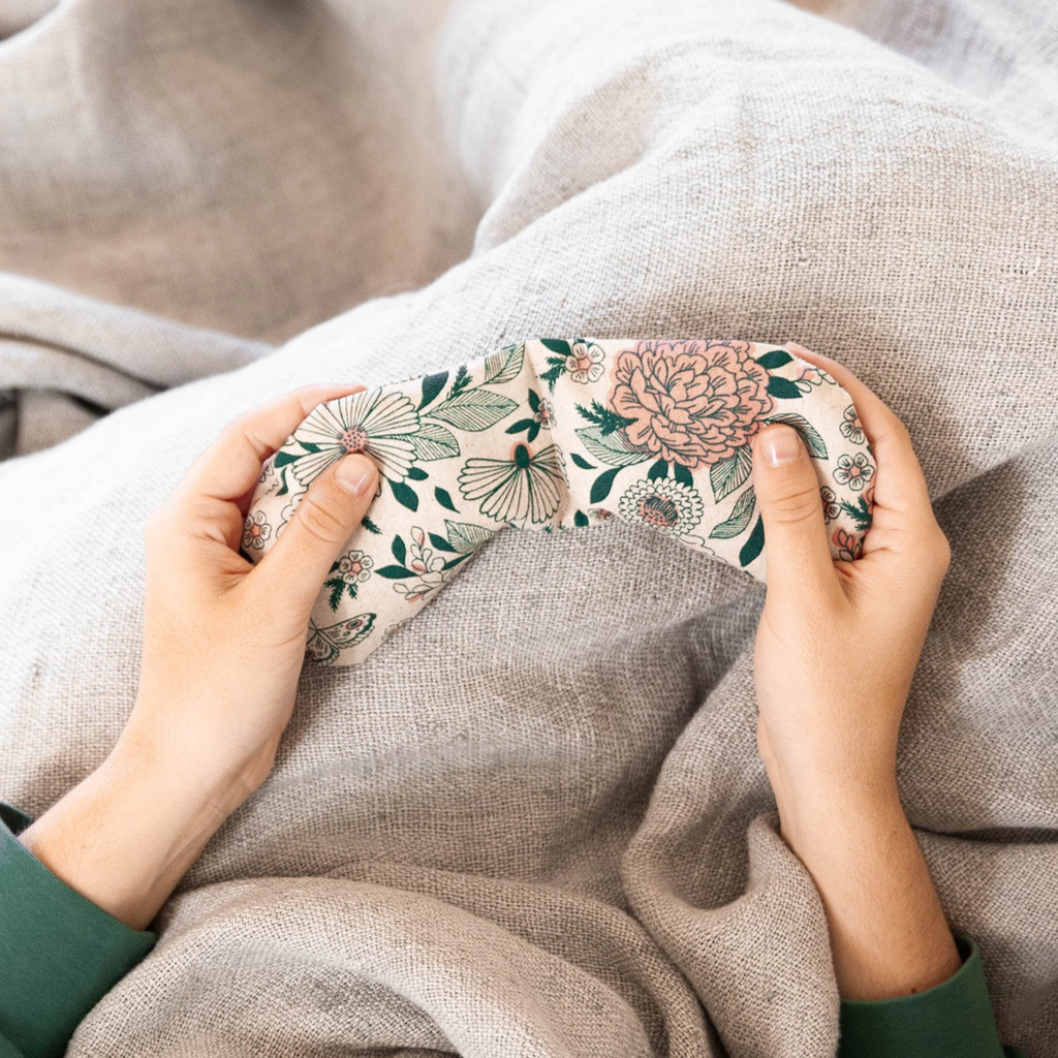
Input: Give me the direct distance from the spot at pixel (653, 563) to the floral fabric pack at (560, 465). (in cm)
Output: 4.9 cm
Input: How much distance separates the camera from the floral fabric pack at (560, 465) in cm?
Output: 47.2 cm
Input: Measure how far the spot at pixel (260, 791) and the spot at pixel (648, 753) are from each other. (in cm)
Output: 14.2 cm
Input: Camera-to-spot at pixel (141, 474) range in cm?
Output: 51.2 cm
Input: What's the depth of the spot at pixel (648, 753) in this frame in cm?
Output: 52.3 cm
